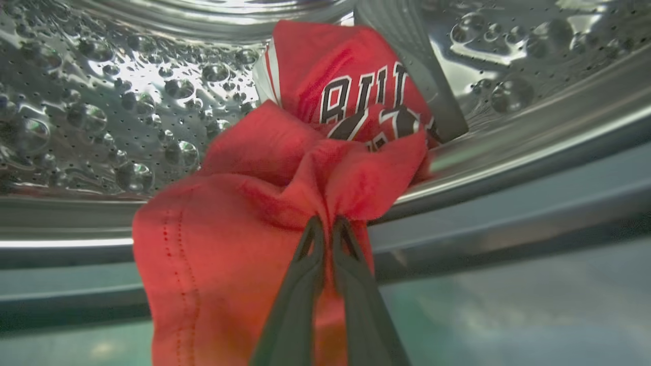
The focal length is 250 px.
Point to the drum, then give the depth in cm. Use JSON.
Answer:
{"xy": [92, 116], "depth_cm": 19.5}

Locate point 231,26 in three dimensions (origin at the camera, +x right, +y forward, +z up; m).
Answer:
(-0.109, 0.283, 0.197)

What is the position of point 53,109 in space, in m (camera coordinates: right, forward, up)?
(-0.210, 0.180, 0.067)

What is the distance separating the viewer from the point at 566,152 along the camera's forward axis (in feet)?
0.25

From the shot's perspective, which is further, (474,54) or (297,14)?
(297,14)

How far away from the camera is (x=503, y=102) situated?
170 millimetres

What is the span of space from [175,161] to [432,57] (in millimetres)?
228

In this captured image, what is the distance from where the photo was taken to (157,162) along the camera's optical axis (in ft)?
0.68

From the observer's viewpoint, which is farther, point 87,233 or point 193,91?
point 193,91

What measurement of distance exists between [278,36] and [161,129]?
139mm

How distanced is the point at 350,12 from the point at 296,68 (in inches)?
4.43

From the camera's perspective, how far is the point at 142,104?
219 millimetres

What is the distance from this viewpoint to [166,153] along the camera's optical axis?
213mm

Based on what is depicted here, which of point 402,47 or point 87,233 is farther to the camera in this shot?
point 402,47

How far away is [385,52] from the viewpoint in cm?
18.7

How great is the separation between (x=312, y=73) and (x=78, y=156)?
0.19 m

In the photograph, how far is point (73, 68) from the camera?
0.20m

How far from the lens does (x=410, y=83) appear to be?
173 millimetres
